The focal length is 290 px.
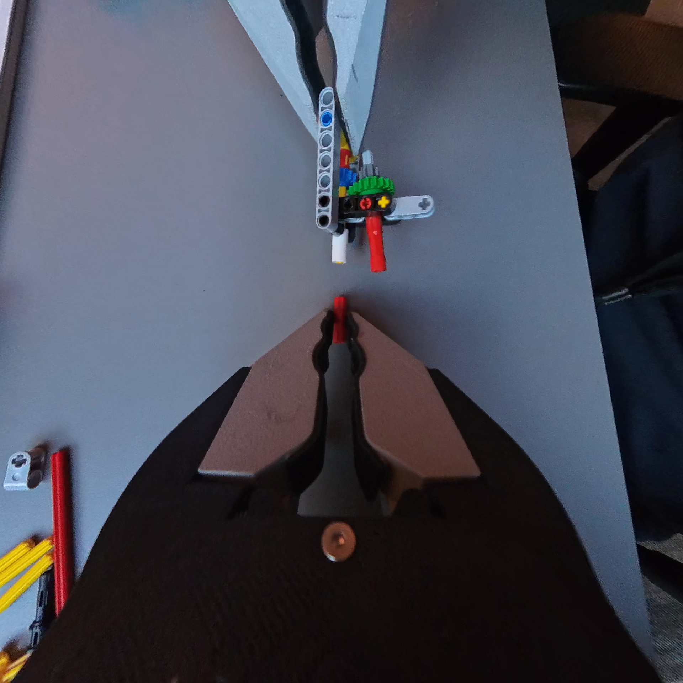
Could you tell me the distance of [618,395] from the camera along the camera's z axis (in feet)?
0.732

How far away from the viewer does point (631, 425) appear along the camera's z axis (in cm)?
22.0

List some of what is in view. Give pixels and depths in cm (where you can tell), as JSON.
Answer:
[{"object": "toy assembly", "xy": [354, 192], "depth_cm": 12.8}, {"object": "small red peg", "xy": [339, 319]}, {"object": "grey table", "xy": [148, 221], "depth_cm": 14.9}]

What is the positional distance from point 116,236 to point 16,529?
0.133 m

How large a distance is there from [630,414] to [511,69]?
0.908 ft

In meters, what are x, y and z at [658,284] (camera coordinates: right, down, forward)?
(0.216, -0.039, 0.195)

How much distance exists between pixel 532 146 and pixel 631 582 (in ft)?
0.891

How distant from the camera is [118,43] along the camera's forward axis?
166 millimetres

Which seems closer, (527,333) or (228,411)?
(228,411)

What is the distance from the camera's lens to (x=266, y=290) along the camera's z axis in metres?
0.152

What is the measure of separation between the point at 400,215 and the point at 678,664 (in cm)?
160.6

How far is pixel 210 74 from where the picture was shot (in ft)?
0.565

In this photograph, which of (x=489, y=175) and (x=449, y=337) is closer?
(x=449, y=337)

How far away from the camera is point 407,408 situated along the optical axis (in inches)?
3.17

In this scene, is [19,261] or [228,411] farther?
[19,261]

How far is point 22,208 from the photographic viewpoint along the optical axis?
0.459 feet

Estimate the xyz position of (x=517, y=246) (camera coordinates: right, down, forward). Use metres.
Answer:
(0.114, -0.061, 0.185)

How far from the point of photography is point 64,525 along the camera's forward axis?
0.377 feet
